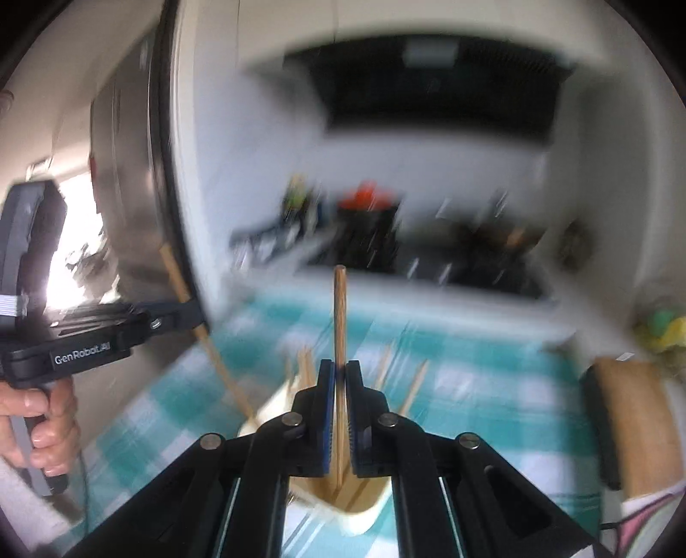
please estimate depth for point (x=188, y=145)
(Unit: inches) Approximately 22.4 inches
Is the separation between point (x=312, y=188) and the camera under 75 inches? Write 1 for yes and 0 for no. 1
Guess how far point (x=234, y=465) is from the lens. (Unit: inches) Approximately 2.5 inches
Give me the depth of point (x=488, y=482). (Unit: inches) Approximately 1.9 inches
If you measured from the camera, would point (x=235, y=329) or point (x=307, y=183) be closer? Point (x=235, y=329)
If I'm looking through this camera, how far away is point (x=421, y=328) in inches? Approximately 23.1 inches
